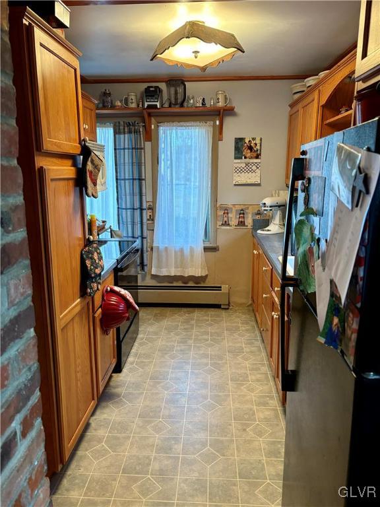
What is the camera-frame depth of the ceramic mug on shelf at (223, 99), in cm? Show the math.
Opposite edges: (222, 90), (222, 106)
Physical size across the view ≈ 16.7 cm
Apparent size = 106 − 90 = 16 px
Focal length ≈ 360 px
Depth = focal length × physical size / apparent size = 360 × 16.7 / 16 = 375.8 cm
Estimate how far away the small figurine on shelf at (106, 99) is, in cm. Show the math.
Opposite edges: (106, 88), (107, 108)
Physical size across the view ≈ 21.3 cm
Apparent size = √((107 − 106)² + (108 − 88)²) = 20 px
Depth = focal length × physical size / apparent size = 360 × 21.3 / 20 = 383.4 cm
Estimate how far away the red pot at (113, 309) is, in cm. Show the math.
Opposite edges: (107, 290), (107, 333)
Physical size across the view ≈ 28.1 cm
Apparent size = 333 − 290 = 43 px
Depth = focal length × physical size / apparent size = 360 × 28.1 / 43 = 235.3 cm
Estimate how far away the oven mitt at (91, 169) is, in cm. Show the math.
Opposite edges: (89, 141), (90, 197)
Physical size across the view ≈ 30.8 cm
Apparent size = √((90 − 89)² + (197 − 141)²) = 56 px
Depth = focal length × physical size / apparent size = 360 × 30.8 / 56 = 198.0 cm
